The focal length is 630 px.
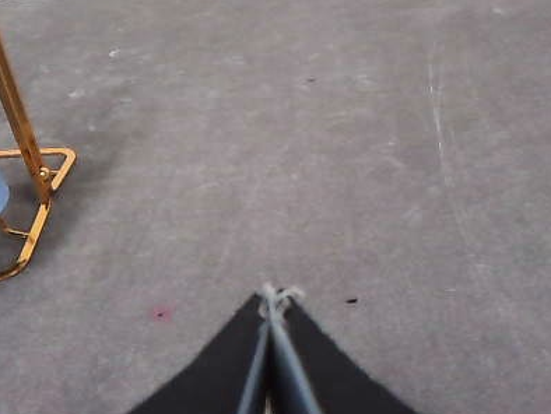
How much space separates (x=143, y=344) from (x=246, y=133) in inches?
7.36

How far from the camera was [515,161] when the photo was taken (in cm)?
37.9

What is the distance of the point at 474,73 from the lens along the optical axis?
47.9 cm

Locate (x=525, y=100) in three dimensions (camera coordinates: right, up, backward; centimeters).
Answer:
(17.5, 7.5, -44.0)

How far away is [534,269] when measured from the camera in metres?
0.304

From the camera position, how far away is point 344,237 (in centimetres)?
33.3

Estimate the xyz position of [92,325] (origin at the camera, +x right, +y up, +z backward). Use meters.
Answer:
(-0.084, -0.054, -0.293)

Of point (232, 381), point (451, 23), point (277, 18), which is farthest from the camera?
point (277, 18)

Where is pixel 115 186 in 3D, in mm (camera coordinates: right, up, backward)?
(-98, 12, -385)

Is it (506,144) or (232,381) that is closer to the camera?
(232,381)

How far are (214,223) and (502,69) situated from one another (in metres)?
0.273

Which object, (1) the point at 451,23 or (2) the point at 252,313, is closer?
(2) the point at 252,313

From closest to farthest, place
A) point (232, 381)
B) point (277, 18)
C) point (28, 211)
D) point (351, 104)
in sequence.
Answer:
point (232, 381), point (28, 211), point (351, 104), point (277, 18)

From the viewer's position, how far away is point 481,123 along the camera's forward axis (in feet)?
1.368

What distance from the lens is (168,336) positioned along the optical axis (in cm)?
28.5

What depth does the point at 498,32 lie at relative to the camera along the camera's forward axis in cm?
54.1

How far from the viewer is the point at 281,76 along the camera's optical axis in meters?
0.500

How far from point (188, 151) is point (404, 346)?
0.671 ft

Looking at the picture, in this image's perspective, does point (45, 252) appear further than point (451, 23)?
No

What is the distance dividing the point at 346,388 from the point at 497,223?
0.266 m

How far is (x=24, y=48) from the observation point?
58.0 cm

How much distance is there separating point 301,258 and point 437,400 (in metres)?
0.101

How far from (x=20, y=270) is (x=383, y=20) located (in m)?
0.405
